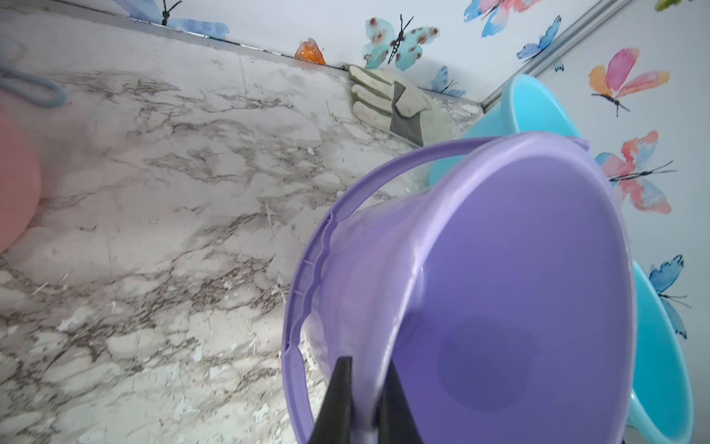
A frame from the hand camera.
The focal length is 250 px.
Find the depth of the spot at (427, 62). Use cm. -> 51.9 cm
whether the spot at (398, 430) is farther from the viewer than the spot at (649, 228) -> No
Please determine how far apart the spot at (306, 208) and the spot at (187, 111) are. Use cm. -> 18.0 cm
Is the separation between the spot at (306, 208) and the camera under 49 cm? -> Yes
